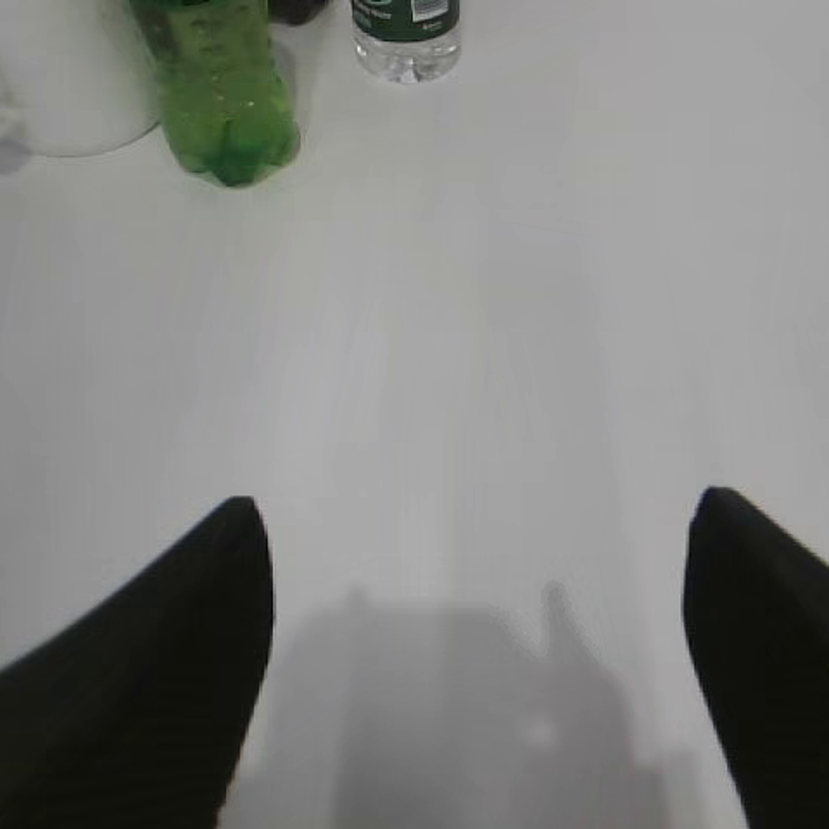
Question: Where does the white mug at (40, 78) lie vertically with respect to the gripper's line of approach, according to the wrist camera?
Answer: Offset is 4.0 cm up.

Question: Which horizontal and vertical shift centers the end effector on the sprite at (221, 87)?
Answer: About 10.7 cm left and 3.7 cm up.

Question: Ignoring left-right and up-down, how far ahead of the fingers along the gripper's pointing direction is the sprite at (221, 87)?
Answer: Around 28.9 cm forward.

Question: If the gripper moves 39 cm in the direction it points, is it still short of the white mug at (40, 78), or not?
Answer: No

